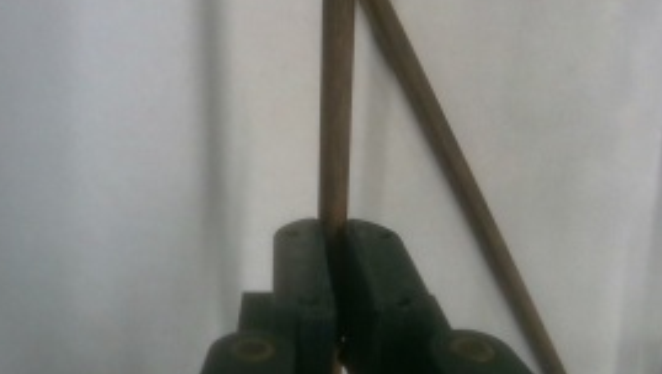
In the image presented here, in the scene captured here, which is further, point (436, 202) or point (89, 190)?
point (436, 202)

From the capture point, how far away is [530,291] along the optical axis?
17.9 cm

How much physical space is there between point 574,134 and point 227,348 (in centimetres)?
15.1

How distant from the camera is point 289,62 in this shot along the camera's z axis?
153mm

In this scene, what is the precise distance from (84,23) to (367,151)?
8.4 cm

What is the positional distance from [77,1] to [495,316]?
154 millimetres

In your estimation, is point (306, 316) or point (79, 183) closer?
point (306, 316)

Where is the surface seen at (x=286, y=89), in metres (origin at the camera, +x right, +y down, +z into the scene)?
(-0.013, -0.027, 0.153)

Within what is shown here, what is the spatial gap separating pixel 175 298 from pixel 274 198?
40 millimetres

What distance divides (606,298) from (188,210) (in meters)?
0.14

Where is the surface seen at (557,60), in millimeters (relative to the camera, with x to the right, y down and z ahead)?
(70, -39, 178)

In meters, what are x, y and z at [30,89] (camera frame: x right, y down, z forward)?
(-0.077, -0.025, 0.133)

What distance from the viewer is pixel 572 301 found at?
183 millimetres

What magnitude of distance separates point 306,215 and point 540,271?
8.1 centimetres

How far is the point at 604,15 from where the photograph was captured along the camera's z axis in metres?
0.18

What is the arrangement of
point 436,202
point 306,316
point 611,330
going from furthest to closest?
point 611,330 → point 436,202 → point 306,316

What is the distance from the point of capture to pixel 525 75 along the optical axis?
0.17 m

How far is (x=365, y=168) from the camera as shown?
160mm

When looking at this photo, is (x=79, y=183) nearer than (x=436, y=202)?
Yes

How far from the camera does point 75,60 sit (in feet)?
0.45

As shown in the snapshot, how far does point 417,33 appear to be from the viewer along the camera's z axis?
6.44 inches

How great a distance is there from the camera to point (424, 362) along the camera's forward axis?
0.228 feet

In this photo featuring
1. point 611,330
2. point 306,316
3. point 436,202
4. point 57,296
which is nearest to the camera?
point 306,316
